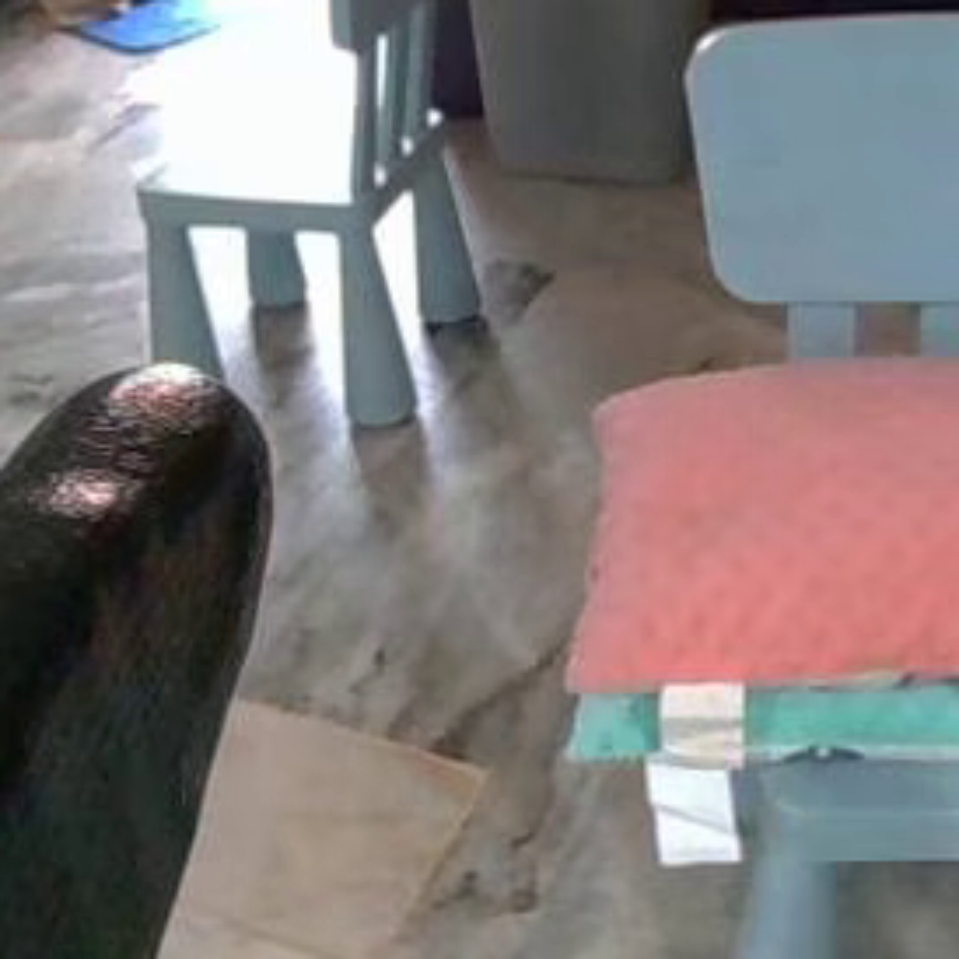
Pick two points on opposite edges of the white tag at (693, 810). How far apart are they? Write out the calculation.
Real size ≈ 6.0 cm
Endpoints: (688, 766), (700, 864)
Size in the image = √((700 − 688)² + (864 − 766)²) = 99 px
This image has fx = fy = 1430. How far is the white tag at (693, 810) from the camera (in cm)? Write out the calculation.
Depth = focal length × real size ÷ size in the image = 1430 × 6.0 ÷ 99 = 86.7 cm
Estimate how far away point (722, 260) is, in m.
0.97
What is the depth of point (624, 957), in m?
1.06
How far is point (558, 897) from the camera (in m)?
1.11
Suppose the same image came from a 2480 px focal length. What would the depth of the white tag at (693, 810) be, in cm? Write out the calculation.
Depth = focal length × real size ÷ size in the image = 2480 × 6.0 ÷ 99 = 150.3 cm
